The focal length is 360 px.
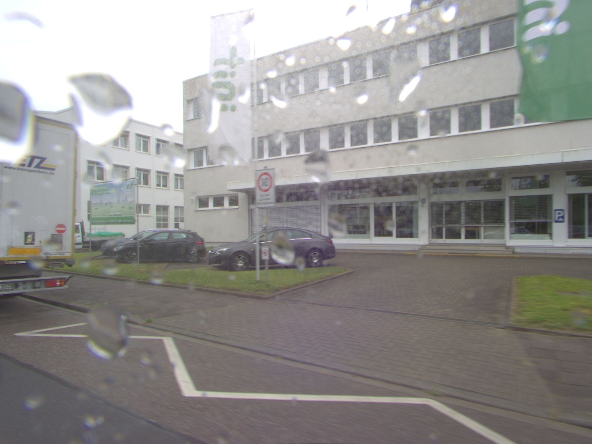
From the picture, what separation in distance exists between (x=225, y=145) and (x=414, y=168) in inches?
428

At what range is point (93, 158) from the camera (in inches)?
1428

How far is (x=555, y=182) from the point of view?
15.9 m

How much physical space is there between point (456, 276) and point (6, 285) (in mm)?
10765

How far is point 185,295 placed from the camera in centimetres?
845

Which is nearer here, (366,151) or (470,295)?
(470,295)

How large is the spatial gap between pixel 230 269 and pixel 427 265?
7253 millimetres

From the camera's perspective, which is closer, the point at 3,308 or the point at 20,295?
the point at 3,308

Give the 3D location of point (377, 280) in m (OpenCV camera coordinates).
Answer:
(2.34, 1.59, 10.23)

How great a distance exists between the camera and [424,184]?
62.5 feet

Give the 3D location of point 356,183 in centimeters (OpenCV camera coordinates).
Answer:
(339, -205, 2004)

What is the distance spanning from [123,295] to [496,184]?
67.0ft

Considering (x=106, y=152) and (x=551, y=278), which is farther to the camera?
(x=106, y=152)

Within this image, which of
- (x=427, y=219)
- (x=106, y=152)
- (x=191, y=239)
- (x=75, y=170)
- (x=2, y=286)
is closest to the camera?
(x=2, y=286)

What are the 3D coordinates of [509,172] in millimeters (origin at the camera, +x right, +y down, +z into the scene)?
(9950, -2238, 16516)

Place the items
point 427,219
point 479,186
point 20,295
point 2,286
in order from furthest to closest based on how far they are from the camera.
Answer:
point 479,186
point 427,219
point 20,295
point 2,286

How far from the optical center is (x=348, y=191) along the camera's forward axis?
81.3 ft

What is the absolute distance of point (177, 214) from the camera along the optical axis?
147ft

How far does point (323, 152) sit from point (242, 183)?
5.39m

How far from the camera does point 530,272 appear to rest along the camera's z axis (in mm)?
11036

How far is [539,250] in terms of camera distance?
1612 centimetres

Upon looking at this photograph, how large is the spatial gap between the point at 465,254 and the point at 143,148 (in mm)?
35816

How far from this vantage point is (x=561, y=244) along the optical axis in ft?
51.7
